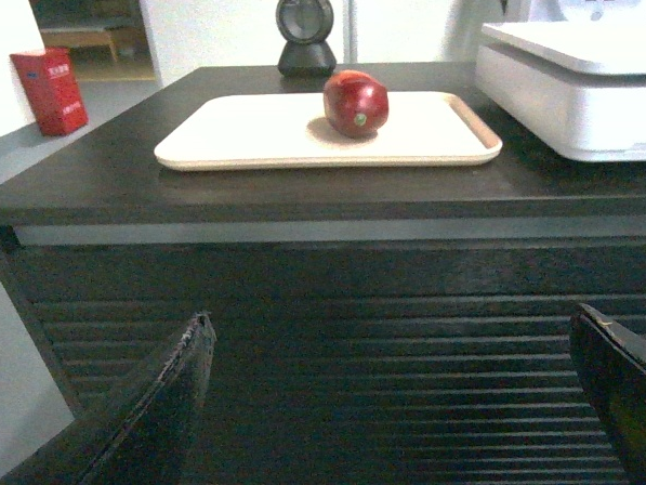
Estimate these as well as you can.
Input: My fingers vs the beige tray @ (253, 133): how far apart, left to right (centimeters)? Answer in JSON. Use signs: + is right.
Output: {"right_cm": -10.8}
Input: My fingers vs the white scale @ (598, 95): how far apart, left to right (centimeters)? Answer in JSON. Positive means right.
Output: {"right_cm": 16.8}
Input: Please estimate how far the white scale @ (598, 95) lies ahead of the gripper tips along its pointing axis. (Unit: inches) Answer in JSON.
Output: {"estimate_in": 9.3}
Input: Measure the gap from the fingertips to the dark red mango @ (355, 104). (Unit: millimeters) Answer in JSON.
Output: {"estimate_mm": 330}
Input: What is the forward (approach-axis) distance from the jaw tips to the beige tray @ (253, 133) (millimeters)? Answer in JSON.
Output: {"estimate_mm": 373}
